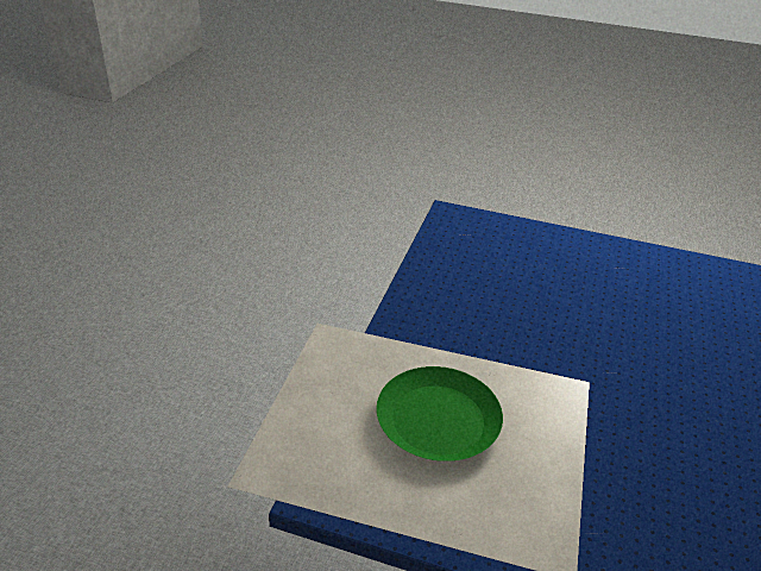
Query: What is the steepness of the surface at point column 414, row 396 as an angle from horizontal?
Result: ~1 deg
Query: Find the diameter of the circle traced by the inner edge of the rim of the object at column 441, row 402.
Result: ~0.18m
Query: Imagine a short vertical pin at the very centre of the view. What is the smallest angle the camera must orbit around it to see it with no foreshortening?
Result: ~37 deg
